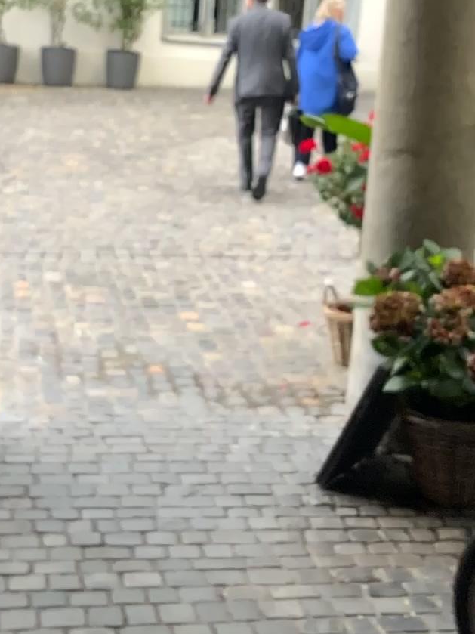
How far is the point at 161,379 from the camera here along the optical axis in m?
4.71

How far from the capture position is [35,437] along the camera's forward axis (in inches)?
161

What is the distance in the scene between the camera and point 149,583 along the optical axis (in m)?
3.09

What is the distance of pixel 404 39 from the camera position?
392cm

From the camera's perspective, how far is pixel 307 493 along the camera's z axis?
12.3 ft

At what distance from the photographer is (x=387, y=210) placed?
13.3 feet

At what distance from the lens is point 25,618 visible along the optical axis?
2870 mm
